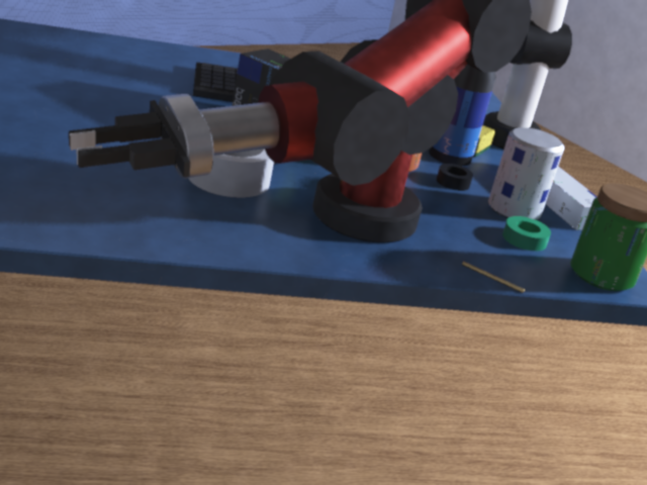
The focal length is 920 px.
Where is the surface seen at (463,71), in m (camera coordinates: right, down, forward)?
(0.200, -0.245, 1.309)

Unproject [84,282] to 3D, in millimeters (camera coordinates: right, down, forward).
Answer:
(-628, 105, 2411)

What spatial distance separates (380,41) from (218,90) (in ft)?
1.616

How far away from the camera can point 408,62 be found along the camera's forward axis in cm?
95.7

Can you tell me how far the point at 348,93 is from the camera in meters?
0.871

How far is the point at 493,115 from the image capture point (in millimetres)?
1501

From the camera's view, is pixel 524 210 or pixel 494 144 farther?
pixel 494 144

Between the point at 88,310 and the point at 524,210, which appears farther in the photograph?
the point at 88,310

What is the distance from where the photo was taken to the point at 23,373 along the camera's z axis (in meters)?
2.046

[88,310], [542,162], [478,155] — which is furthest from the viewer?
[88,310]

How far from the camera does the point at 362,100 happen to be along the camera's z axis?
861mm

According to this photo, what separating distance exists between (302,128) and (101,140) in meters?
0.187

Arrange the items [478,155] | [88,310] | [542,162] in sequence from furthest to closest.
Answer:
[88,310] → [478,155] → [542,162]

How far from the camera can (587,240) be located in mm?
1098

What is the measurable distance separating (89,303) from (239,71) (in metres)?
1.184

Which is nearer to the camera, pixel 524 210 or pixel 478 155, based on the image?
pixel 524 210

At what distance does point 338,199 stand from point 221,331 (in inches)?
50.94

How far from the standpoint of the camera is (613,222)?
1.066 metres

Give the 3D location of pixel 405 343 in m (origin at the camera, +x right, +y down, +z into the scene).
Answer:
(0.221, 0.269, 2.454)

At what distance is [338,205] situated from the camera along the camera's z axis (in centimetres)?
108.9

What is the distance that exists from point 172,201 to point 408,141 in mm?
288

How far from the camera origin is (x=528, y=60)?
141.0 centimetres

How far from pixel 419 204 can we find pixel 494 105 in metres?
0.602
